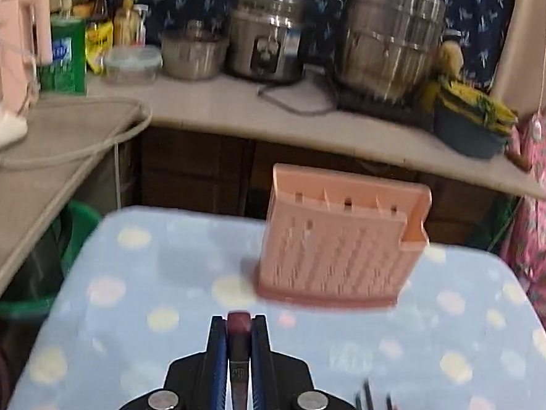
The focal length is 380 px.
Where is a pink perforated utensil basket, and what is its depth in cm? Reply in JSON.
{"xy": [336, 247], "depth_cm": 38.9}
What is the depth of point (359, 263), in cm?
40.1
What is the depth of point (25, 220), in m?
0.407
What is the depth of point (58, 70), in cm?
71.6
